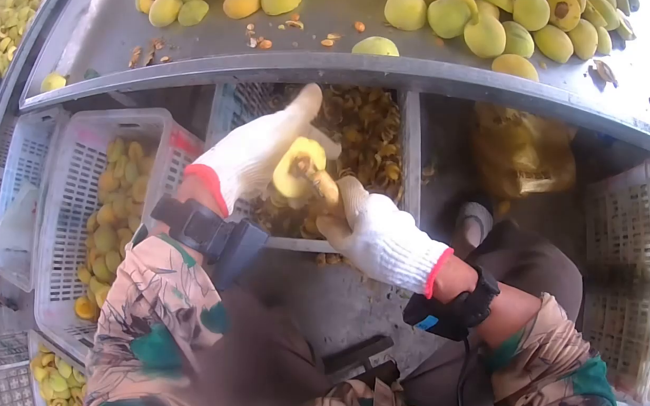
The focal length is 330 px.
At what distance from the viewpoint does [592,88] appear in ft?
1.06

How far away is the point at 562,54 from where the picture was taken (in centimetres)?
32.7

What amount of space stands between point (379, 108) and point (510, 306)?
0.56m

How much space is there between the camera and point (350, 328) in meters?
0.68

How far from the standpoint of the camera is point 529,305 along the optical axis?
0.24m

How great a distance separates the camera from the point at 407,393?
0.38 m

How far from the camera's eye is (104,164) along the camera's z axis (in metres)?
0.70

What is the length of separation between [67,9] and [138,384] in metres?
0.81

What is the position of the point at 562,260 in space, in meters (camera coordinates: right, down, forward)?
(0.268, 0.060, 0.288)

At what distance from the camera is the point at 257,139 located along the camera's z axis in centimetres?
27.0

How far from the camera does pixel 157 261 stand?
0.23 m

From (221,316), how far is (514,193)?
606 millimetres

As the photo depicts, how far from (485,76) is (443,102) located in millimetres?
442

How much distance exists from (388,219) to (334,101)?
535 millimetres

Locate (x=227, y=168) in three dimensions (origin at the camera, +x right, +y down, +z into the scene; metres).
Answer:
(-0.081, -0.030, 0.261)

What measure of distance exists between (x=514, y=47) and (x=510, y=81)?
0.305ft

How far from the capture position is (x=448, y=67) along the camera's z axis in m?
0.30

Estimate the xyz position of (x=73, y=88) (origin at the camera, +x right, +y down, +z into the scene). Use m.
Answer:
(-0.394, -0.190, 0.373)
